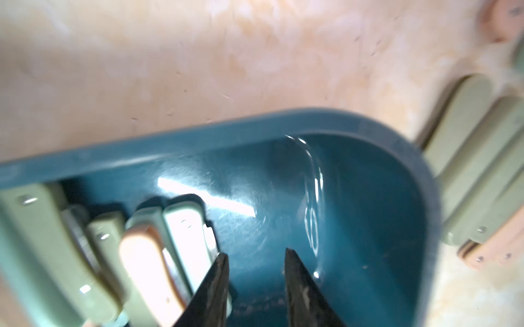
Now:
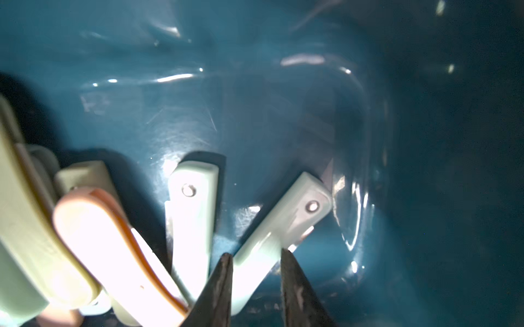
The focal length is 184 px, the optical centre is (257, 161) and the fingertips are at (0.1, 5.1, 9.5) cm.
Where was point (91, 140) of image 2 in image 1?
[112, 195]
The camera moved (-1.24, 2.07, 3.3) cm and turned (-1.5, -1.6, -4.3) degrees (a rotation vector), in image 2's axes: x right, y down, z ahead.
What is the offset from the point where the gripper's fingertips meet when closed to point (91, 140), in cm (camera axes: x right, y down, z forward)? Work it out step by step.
In image 1: (112, 195)
Lens distortion: small, but non-square pixels can throw off triangulation
Estimated depth ≈ 8.5 cm
Right of the camera = (x − centre x) × depth / focal length = (91 − 257) × 8.5 / 184 = -7.7 cm
Down from the camera = (y − centre y) × depth / focal length = (140 − 161) × 8.5 / 184 = -1.0 cm
From the fingertips = (right, down, depth) − fingertips = (-7.7, -1.0, 8.5) − (0.1, 5.1, 9.5) = (-7.8, -6.1, -1.0) cm
Would the fingertips close on that exact spot? no
